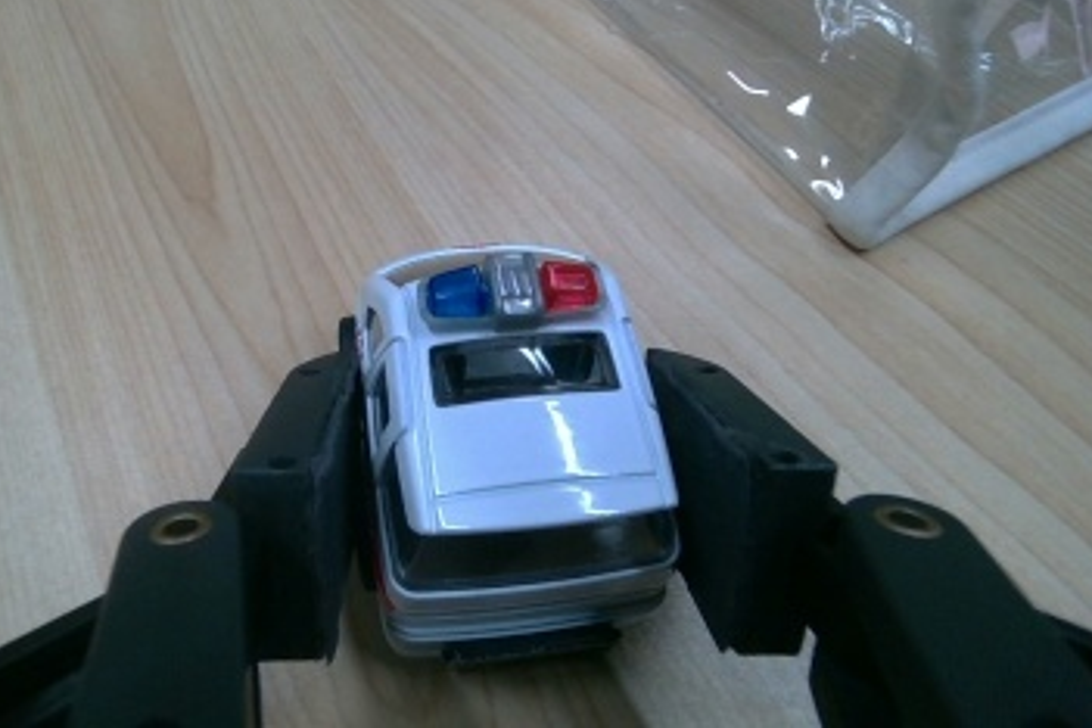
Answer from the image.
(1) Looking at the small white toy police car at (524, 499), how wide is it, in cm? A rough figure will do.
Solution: 3 cm.
